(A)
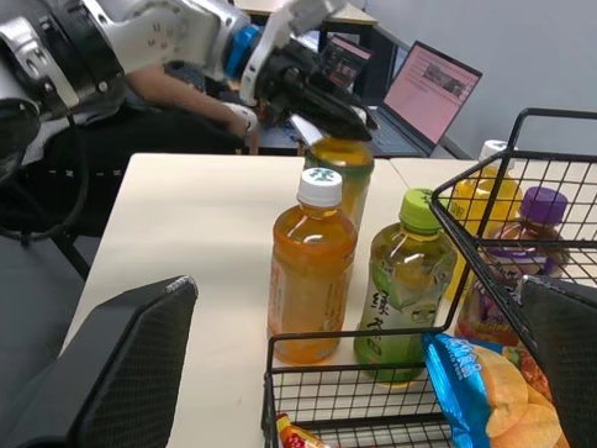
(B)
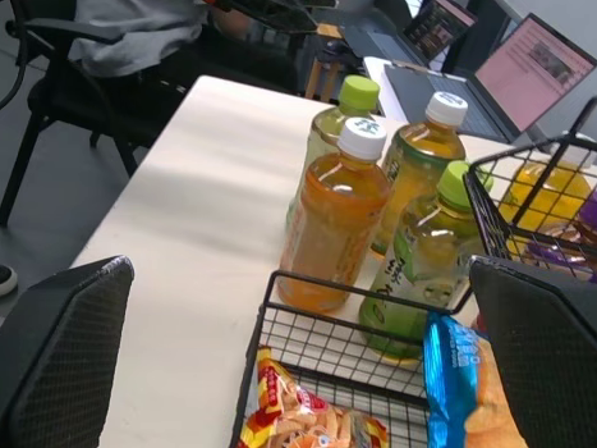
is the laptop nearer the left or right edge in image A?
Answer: Right
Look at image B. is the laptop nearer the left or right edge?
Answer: Right
